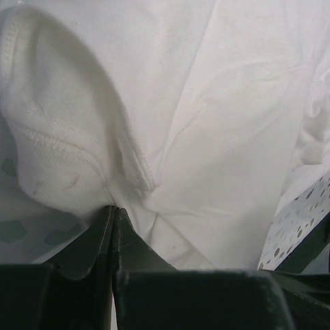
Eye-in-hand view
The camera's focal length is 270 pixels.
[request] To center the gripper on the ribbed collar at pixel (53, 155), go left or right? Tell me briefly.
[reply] Left for the ribbed collar at pixel (53, 155).
